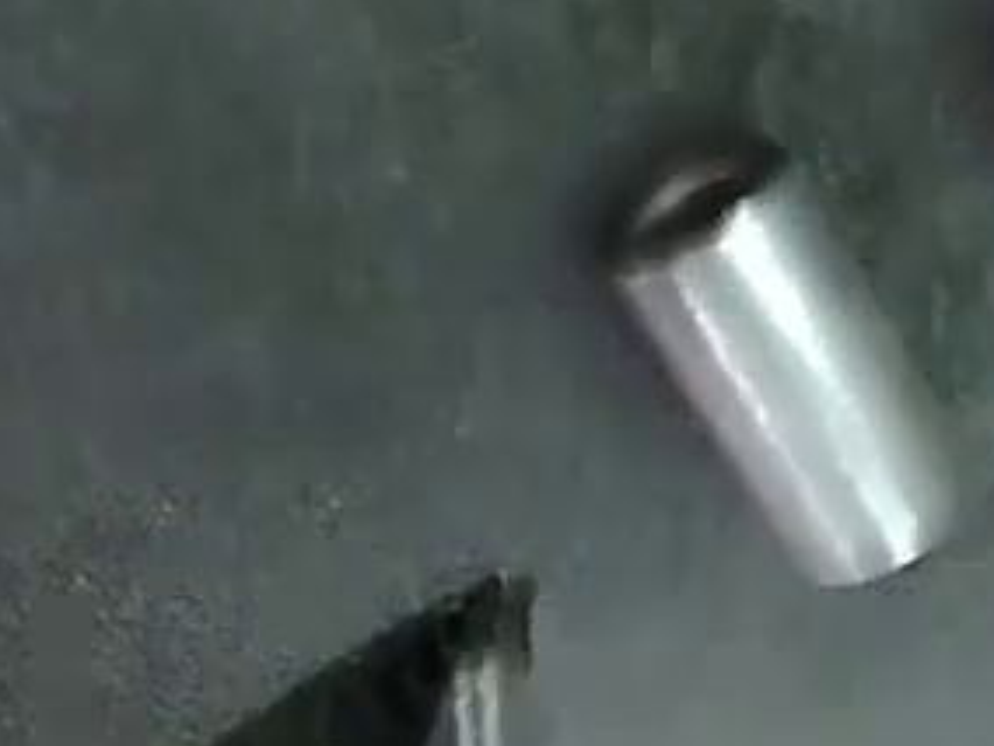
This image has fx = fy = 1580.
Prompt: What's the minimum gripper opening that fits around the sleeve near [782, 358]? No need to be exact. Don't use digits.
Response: Two centimetres.

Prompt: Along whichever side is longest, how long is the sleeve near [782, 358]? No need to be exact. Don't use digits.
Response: Four centimetres.

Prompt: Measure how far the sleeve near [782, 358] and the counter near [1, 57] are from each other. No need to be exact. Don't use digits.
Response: Seven centimetres.

